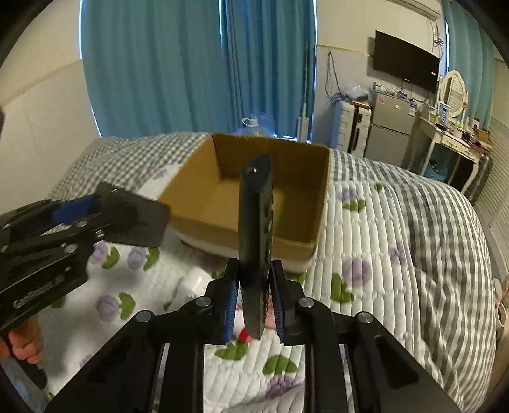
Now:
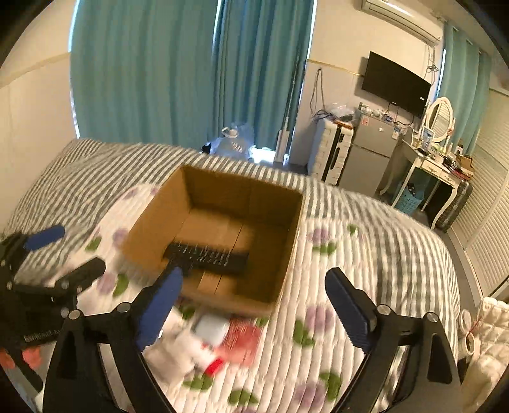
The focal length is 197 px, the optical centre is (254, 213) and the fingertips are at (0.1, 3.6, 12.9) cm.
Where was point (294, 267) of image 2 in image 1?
[326, 224]
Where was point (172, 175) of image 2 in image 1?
[201, 144]
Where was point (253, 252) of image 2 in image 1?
[286, 215]
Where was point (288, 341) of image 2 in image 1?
[326, 298]
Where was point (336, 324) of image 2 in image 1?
[374, 276]
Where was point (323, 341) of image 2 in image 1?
[362, 294]
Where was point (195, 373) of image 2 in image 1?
[228, 341]
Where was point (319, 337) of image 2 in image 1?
[358, 291]
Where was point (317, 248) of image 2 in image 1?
[347, 206]
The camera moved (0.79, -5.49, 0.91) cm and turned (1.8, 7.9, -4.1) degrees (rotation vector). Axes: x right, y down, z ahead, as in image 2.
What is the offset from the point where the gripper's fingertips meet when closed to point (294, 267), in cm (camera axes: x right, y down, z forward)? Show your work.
In image 1: (326, 224)
Lens distortion: small
Without the rotation = (326, 224) rotated by (-1.8, -7.9, 4.1) degrees = (296, 234)
Disparity in y = 234 − 267 = -33 px
Pixels from centre = 234 − 213 = 21 px
Depth = (focal length × move down − pixels from centre × move ahead) ÷ disparity = (197 × (-5.49) − 21 × 0.91) ÷ (-33) = (-1081.53 − 19.11) ÷ (-33) = -1100.64 ÷ (-33) = 33.4 cm
Right of the camera ≈ 6.9 cm
Down from the camera ≈ 9.5 cm
Offset = (right, down, depth) − fingertips = (6.9, 9.5, 33.4) − (0.1, 3.6, 12.9) = (6.8, 5.9, 20.5) cm
Is that point where the fingertips would close? no
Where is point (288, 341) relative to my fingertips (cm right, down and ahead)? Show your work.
In image 1: (326, 298)
Lens distortion: too large to triangulate
Depth by eye ≈ 24.0 cm
Right of the camera ≈ 4.8 cm
Down from the camera ≈ 18.7 cm
Offset = (right, down, depth) − fingertips = (4.8, 18.7, 24.0) − (0.1, 3.6, 12.9) = (4.7, 15.1, 11.1) cm
Is that point where the fingertips would close? no
